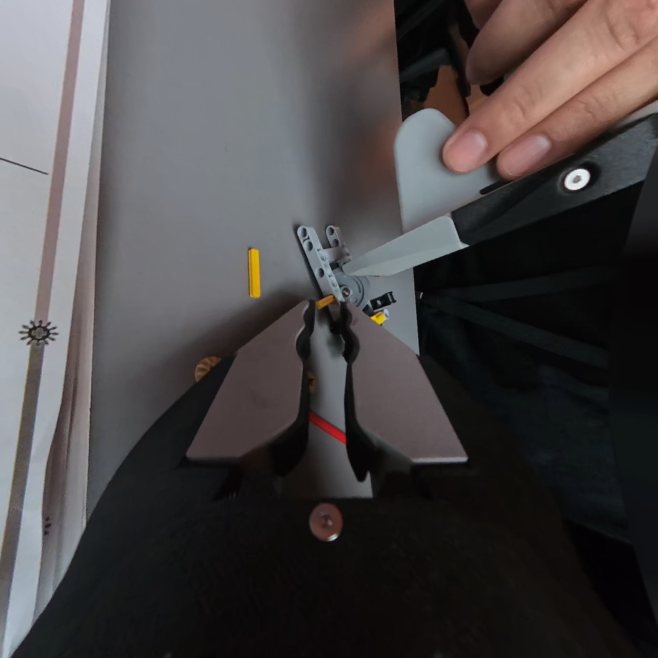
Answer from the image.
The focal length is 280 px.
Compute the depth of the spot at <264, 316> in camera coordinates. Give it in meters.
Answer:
0.14 meters from the camera.
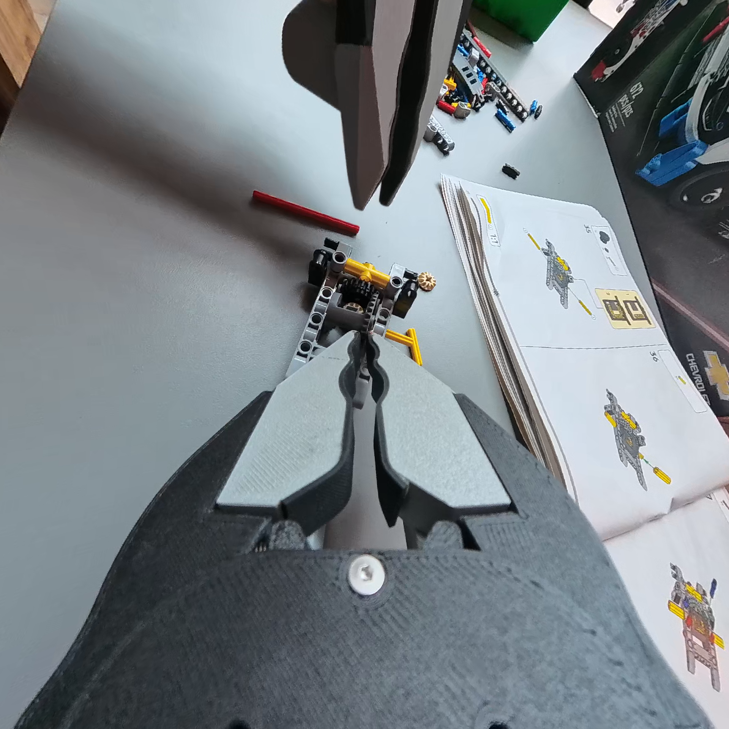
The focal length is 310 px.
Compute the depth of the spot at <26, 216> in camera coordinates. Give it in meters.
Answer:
0.13 meters from the camera.
